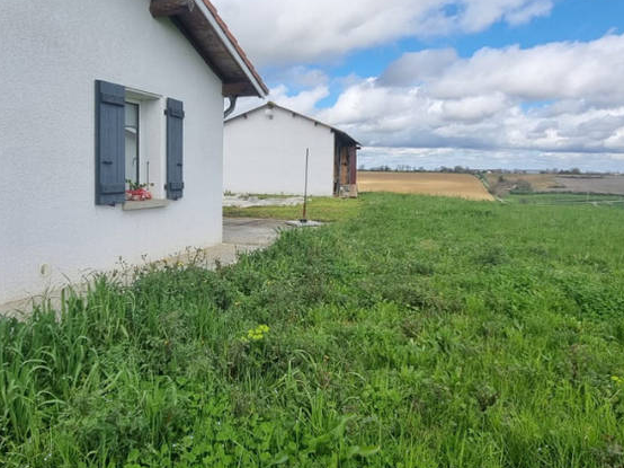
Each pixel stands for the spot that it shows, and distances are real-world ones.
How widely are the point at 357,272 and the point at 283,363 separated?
8.75 feet

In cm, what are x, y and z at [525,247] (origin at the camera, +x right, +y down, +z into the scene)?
(335, 18, 798)

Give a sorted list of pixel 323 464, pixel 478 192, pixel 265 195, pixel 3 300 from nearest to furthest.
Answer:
pixel 323 464 → pixel 3 300 → pixel 265 195 → pixel 478 192

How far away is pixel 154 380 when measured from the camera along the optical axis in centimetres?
256

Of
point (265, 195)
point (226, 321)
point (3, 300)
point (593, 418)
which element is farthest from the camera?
point (265, 195)

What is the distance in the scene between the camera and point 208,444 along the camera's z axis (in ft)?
6.67

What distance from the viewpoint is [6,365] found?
2373mm

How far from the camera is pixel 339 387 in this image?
2.76 metres

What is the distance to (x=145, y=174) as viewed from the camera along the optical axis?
6.57 metres

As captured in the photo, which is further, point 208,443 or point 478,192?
point 478,192

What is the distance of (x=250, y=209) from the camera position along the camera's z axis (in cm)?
1522

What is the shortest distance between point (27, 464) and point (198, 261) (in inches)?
173

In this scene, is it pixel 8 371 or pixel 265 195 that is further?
pixel 265 195

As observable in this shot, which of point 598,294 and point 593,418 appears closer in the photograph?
point 593,418

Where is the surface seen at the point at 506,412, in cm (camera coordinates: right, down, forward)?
(97, 89, 260)

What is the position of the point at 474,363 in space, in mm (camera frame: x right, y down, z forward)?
(1023, 815, 3238)

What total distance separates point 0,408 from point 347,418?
159 cm

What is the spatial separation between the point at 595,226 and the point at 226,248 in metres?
9.03

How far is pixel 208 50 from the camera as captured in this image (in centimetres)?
721

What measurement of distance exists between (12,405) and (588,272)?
241 inches

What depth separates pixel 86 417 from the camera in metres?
2.07

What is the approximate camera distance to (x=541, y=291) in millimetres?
4986

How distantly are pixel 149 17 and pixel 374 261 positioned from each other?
434 cm
